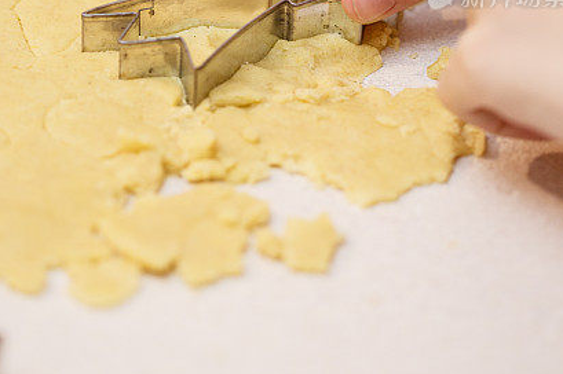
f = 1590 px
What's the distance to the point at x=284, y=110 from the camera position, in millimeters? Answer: 427 mm or so.
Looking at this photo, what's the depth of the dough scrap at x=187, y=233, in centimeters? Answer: It's 39.4 cm away.
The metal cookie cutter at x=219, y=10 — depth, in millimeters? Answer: 447 mm or so.
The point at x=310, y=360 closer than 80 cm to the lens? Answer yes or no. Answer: yes
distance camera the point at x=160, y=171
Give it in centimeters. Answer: Depth: 40.6 cm.
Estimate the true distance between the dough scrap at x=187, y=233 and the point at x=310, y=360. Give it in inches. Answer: Estimated: 1.8 in.
